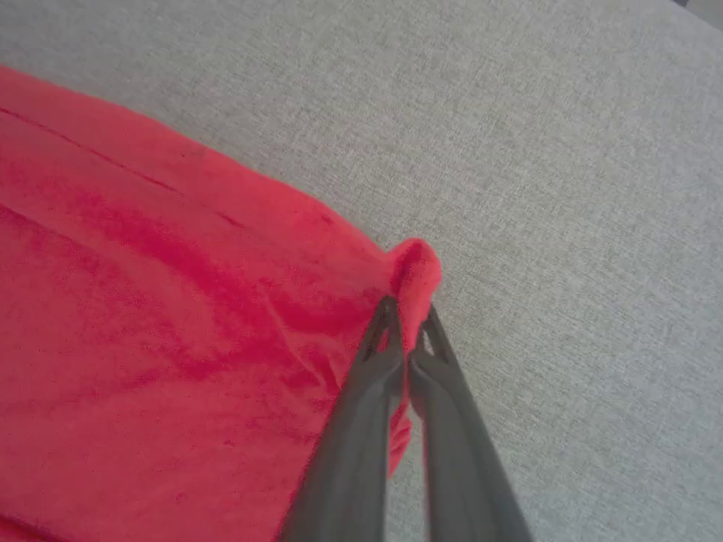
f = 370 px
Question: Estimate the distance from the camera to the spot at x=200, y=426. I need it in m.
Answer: Close to 0.138 m.

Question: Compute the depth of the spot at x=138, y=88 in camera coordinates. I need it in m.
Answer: 0.153 m, roughly.

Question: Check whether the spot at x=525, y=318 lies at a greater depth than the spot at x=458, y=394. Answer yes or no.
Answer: yes

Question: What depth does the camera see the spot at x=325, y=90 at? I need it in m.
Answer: Depth: 0.156 m.

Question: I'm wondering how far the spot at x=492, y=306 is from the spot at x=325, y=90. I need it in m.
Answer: Looks like 0.113 m.

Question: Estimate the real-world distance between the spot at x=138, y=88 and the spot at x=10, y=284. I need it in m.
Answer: I'd say 0.089 m.

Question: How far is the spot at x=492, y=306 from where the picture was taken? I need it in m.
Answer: About 0.146 m from the camera.

